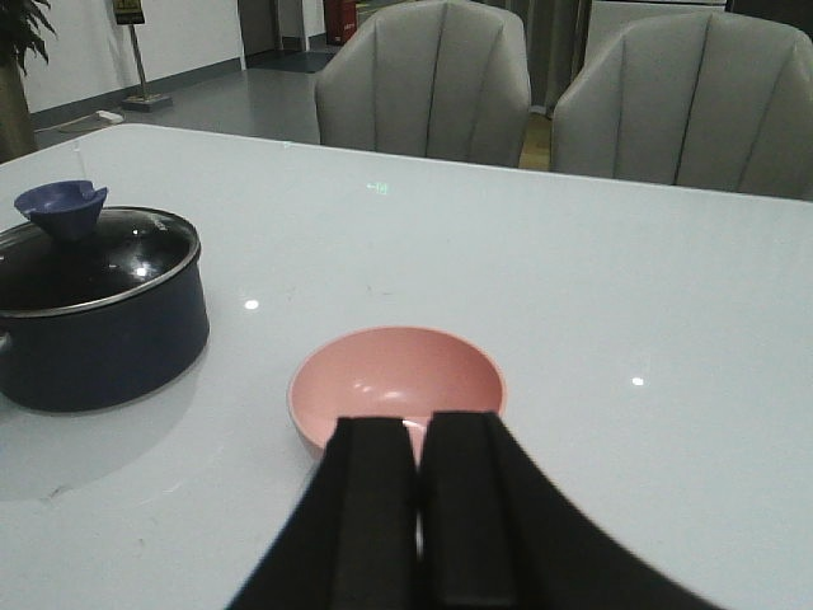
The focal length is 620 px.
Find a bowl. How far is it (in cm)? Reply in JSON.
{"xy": [396, 383], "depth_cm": 44.1}
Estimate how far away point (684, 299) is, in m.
0.582
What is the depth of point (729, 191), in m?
1.151
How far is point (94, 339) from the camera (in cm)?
42.3
